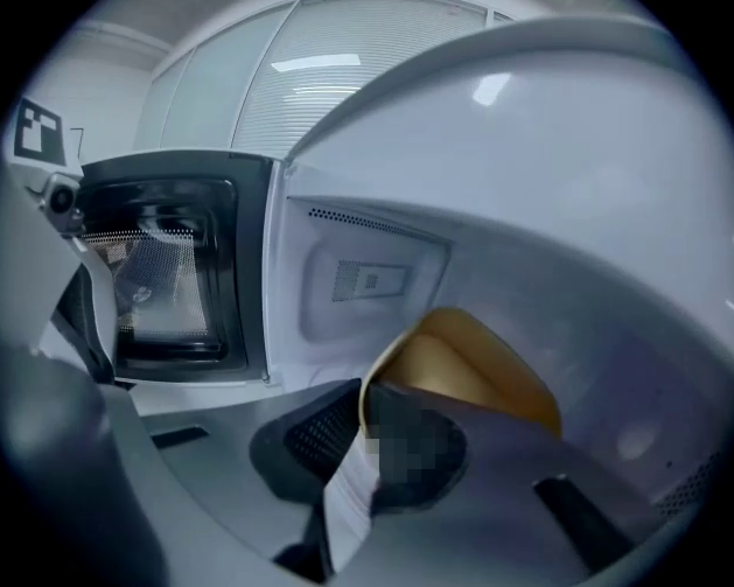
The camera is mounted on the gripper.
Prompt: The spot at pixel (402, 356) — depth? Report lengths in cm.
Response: ~13.6 cm

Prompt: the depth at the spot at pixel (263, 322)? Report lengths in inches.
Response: ~6.4 in

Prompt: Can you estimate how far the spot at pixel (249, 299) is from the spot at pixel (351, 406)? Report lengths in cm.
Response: ~12.7 cm

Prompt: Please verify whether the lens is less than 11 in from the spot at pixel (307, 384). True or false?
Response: true

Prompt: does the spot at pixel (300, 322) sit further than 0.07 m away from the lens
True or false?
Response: true

